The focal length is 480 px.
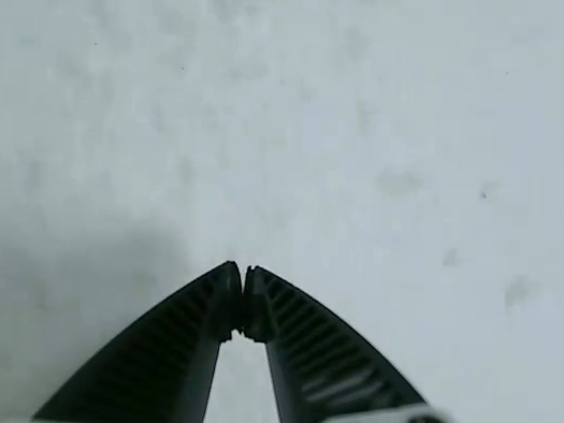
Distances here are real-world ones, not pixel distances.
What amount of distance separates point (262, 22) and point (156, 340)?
13.8cm

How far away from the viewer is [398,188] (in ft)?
0.674

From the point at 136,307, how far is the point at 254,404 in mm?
56

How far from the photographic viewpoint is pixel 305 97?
0.650 feet

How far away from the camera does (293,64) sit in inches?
7.78

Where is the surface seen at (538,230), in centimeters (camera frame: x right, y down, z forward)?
(11.8, 0.9, 22.4)

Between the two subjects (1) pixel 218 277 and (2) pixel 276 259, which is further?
(2) pixel 276 259

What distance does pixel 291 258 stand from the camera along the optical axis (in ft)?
0.617

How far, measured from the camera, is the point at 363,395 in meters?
0.088

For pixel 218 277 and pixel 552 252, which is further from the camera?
pixel 552 252

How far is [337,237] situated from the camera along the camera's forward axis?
0.636 ft

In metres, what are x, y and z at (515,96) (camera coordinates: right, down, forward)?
(0.111, -0.055, 0.233)

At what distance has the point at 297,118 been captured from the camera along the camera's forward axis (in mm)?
196

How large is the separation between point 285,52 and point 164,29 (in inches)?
1.87

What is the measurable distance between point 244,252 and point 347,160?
58mm

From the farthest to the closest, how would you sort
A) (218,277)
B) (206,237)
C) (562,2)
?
(562,2), (206,237), (218,277)

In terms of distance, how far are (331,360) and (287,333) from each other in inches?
0.47

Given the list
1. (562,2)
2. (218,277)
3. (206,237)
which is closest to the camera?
(218,277)

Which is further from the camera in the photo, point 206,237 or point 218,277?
point 206,237

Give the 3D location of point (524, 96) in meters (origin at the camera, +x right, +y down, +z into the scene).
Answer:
(0.115, -0.055, 0.232)

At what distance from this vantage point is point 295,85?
0.197 metres

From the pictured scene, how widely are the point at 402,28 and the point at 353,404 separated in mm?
178

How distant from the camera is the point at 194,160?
7.02 inches
